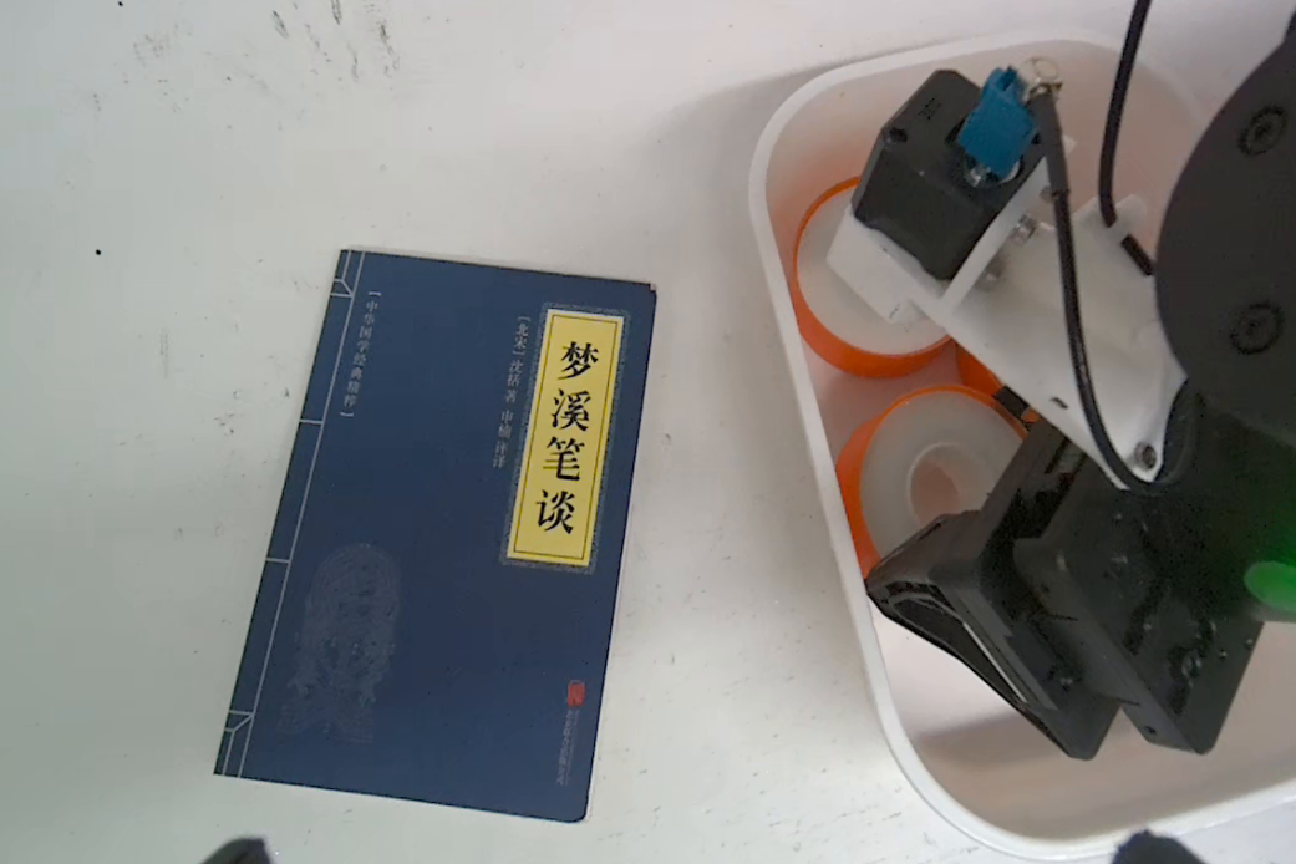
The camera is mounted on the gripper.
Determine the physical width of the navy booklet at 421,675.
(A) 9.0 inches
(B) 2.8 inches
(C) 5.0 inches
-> (C)
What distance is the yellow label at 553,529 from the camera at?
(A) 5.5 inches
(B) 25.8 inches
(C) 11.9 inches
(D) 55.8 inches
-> (C)
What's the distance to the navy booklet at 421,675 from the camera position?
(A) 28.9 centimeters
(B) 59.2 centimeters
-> (A)
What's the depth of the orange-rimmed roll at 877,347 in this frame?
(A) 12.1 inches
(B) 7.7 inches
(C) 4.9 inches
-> (A)
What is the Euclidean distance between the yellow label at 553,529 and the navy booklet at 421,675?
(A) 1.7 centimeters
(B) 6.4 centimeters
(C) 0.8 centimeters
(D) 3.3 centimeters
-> (B)
